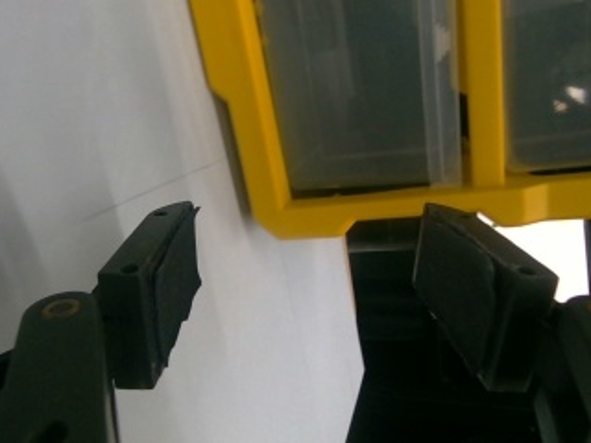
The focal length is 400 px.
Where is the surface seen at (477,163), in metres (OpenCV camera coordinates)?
(0.073, -0.024, 0.166)

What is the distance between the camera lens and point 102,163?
0.122 m

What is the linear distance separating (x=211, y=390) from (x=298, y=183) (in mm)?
103

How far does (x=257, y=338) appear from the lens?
0.714ft

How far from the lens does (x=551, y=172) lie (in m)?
0.164

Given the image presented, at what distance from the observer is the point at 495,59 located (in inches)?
6.03

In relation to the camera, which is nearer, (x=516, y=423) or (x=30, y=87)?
(x=30, y=87)

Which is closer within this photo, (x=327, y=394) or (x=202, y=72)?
(x=202, y=72)

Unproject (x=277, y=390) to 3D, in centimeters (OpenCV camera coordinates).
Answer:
(-1.1, 10.1, 23.9)

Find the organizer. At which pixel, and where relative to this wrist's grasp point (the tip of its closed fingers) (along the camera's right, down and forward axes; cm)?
(364, 111), offset (2.7, -5.4, 6.4)

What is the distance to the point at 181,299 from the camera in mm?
88

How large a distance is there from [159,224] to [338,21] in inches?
5.00

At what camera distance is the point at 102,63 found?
12.4 cm

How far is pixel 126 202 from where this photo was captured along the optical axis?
5.14 inches

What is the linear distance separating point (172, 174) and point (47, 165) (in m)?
0.054

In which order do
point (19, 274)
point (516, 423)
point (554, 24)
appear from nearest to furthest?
point (19, 274)
point (554, 24)
point (516, 423)

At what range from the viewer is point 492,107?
15.9 centimetres

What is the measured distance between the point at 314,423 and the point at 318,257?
0.125 m
